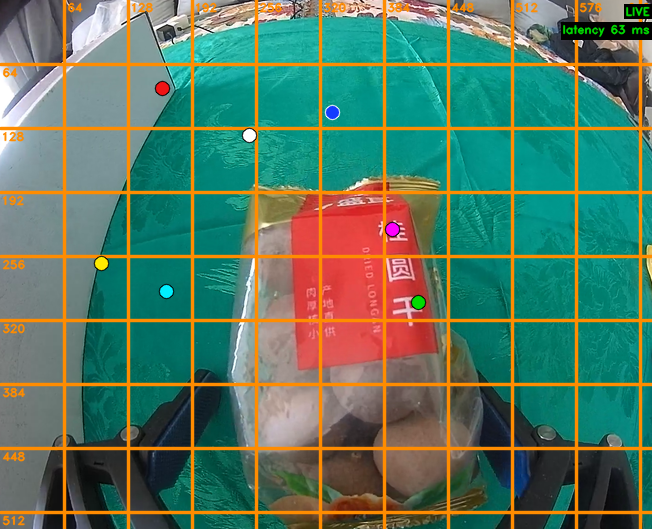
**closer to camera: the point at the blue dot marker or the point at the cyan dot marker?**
the point at the cyan dot marker

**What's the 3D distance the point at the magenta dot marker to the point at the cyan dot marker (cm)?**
about 11.4cm

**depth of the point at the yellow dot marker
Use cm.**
about 13.6cm

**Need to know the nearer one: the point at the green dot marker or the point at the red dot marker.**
the point at the green dot marker

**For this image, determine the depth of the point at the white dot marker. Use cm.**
about 17.1cm

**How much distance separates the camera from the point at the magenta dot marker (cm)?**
about 7.3cm

